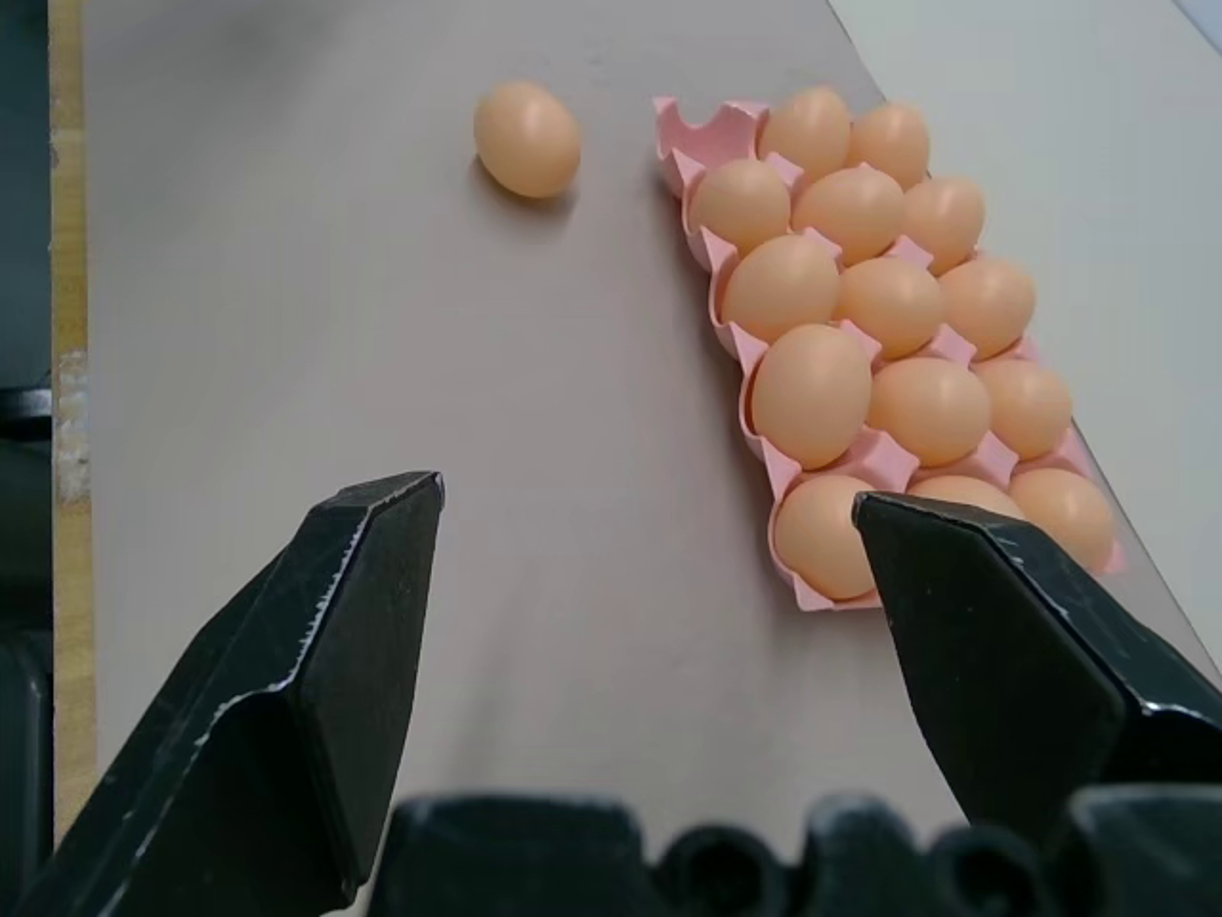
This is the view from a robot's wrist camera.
I want the one farther from the camera, the carton or the egg.
Answer:
The carton
In the real world, how wide is the egg (centimetres)?
Answer:
~4.0 centimeters
